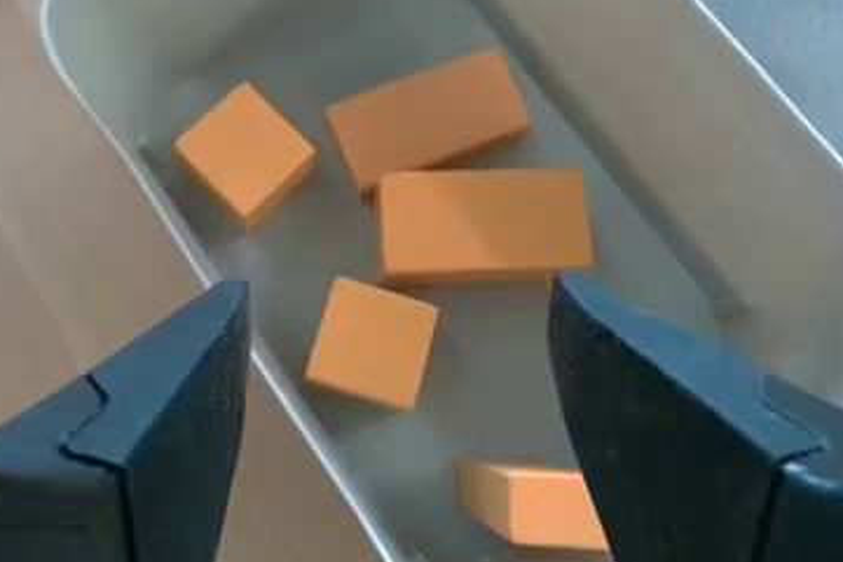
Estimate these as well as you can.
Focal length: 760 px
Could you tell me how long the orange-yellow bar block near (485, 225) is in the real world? Approximately 60 mm.
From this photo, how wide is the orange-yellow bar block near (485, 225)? 32 mm, roughly.
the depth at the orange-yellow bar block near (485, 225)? I'd estimate 218 mm.
